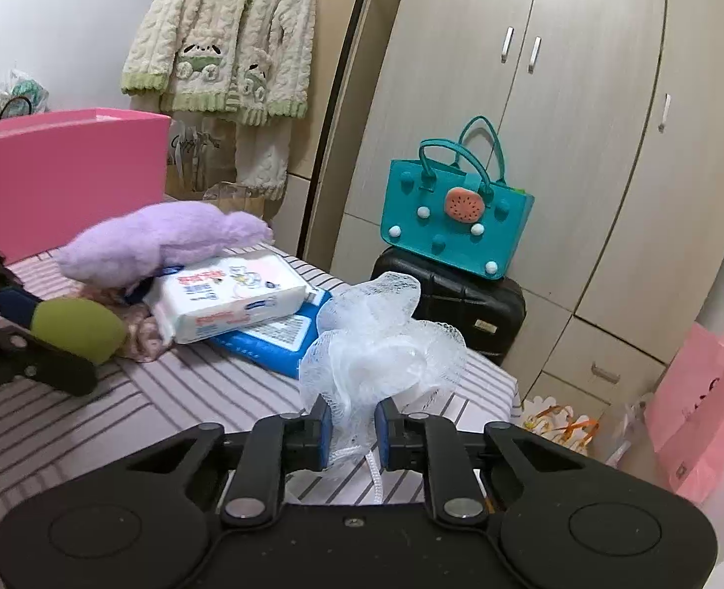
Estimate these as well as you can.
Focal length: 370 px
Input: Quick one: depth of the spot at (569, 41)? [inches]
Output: 25.0 inches.
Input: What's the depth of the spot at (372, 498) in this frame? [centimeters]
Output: 14.3 centimeters.
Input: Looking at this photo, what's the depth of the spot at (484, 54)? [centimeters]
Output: 74.4 centimeters.
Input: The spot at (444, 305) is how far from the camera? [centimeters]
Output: 76.3 centimeters.
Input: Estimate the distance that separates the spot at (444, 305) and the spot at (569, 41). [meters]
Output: 0.739 meters.
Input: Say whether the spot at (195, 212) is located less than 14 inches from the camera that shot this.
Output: Yes.
